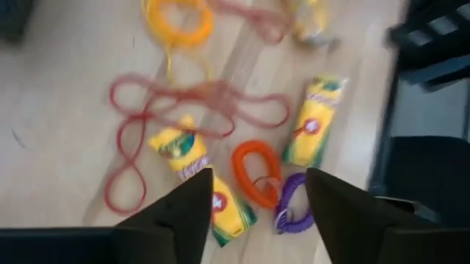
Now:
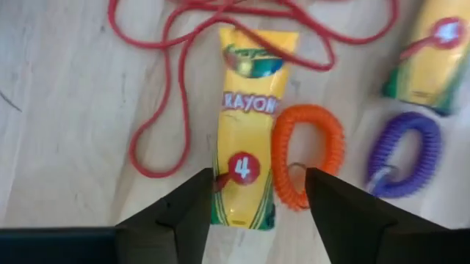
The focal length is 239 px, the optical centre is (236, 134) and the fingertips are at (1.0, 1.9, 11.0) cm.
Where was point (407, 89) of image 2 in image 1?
[294, 156]
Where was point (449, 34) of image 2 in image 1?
[312, 127]
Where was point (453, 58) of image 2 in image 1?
[316, 139]
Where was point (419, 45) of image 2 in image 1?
[299, 131]
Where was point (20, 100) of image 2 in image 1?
[27, 138]
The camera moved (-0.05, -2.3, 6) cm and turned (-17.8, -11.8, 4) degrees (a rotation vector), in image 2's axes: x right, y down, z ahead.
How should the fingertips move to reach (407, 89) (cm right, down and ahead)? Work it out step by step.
Match in image 1: (294, 156)
Lens distortion: small
Corrected for the turn = (294, 156) rotated by (17.8, 11.8, -4) degrees = (351, 73)
Shift in x = 351 - 407 = -56 px
Pixels from centre = 351 - 236 = 115 px
Depth = (focal length · move right - pixels from centre · move ahead) / shift = (239 · (-0.05) - 115 · 6) / (-56) = (-11.95 - 690) / (-56) = -701.95 / (-56) = 12.5 cm
Right of the camera ≈ 9.1 cm
Down from the camera ≈ -2.4 cm
From the fingertips = (right, down, depth) - fingertips = (9.1, -2.4, 12.5) - (1.0, 1.9, 11.0) = (8.1, -4.3, 1.5) cm
Between the fingers? no
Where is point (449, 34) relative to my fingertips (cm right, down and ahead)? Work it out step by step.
Match in image 1: (312, 127)
Lens distortion: small
Corrected for the turn = (312, 127) rotated by (17.8, 11.8, -4) degrees = (375, 36)
Shift in x = 375 - 449 = -74 px
Pixels from centre = 375 - 236 = 139 px
Depth = (focal length · move right - pixels from centre · move ahead) / shift = (239 · (-0.05) - 139 · 6) / (-74) = (-11.95 - 834) / (-74) = -845.95 / (-74) = 11.4 cm
Right of the camera = (x - centre x) · depth / focal length = (449 - 236) · 11.4 / 239 = 10.2 cm
Down from the camera = (y - centre y) · depth / focal length = (34 - 134) · 11.4 / 239 = -4.8 cm
From the fingertips = (right, down, depth) - fingertips = (10.2, -4.8, 11.4) - (1.0, 1.9, 11.0) = (9.2, -6.7, 0.4) cm
Between the fingers? no
